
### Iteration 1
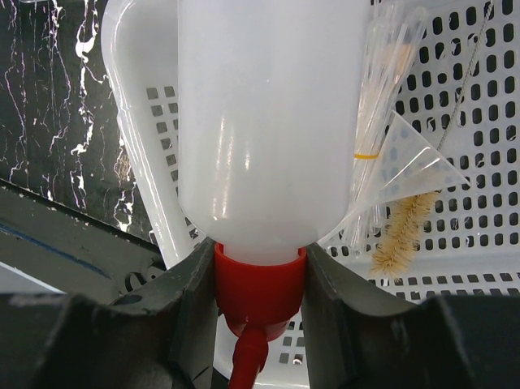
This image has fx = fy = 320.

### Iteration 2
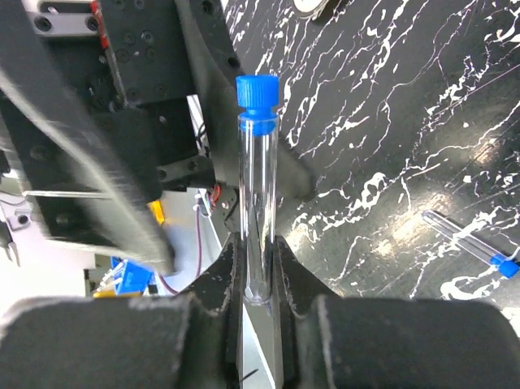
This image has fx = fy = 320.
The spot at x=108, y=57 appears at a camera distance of 15.3 cm.
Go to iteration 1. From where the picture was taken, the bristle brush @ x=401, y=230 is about 23.9 cm away.
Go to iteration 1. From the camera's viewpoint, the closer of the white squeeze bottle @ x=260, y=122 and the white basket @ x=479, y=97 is the white squeeze bottle.
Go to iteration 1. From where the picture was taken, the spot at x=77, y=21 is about 29.1 cm away.
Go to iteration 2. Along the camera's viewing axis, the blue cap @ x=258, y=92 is 9.0 cm out.
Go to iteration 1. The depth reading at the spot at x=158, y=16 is 17.1 cm.
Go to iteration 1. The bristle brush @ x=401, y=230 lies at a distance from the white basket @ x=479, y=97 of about 10.5 cm.
